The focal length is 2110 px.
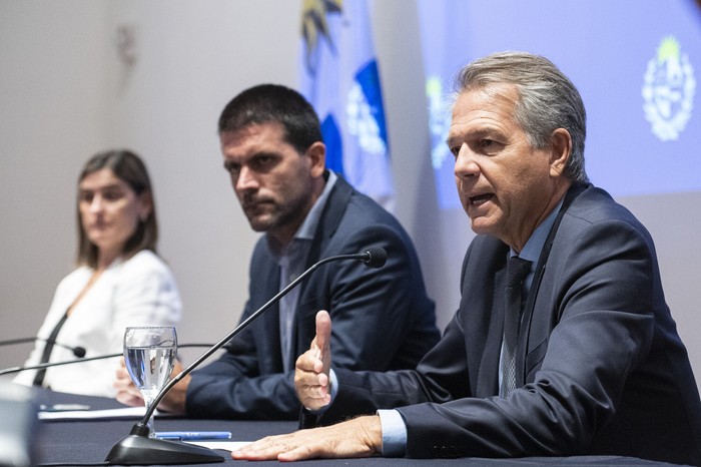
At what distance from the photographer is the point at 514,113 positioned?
4324 millimetres

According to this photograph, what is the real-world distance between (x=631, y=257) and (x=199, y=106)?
7675 mm

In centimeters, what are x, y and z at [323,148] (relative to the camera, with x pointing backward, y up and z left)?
(-662, 27, 8)

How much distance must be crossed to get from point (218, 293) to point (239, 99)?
4.53m

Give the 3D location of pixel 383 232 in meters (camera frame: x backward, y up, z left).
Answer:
(-6.01, 0.00, -0.09)

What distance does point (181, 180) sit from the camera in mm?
11750

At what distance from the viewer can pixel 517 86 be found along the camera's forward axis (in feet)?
14.2

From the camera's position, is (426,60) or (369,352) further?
(426,60)

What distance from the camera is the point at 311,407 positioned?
4.37 meters

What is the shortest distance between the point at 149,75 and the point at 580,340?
29.7 feet

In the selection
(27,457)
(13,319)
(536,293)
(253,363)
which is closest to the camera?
(27,457)

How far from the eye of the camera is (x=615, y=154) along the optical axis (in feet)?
19.4

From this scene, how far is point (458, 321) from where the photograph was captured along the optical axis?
485cm

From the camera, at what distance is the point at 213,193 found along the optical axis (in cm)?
1112

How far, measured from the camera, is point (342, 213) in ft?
20.5

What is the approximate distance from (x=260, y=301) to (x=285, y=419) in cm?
143

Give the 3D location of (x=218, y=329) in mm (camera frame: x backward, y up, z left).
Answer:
(-11031, -501, 690)

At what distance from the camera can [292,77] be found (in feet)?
32.0

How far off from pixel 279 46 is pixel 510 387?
5.79 meters

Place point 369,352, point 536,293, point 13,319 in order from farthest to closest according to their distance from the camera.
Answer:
1. point 13,319
2. point 369,352
3. point 536,293

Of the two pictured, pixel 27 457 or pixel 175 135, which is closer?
pixel 27 457

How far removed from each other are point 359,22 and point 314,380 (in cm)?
385

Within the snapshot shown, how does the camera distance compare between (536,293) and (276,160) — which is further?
(276,160)
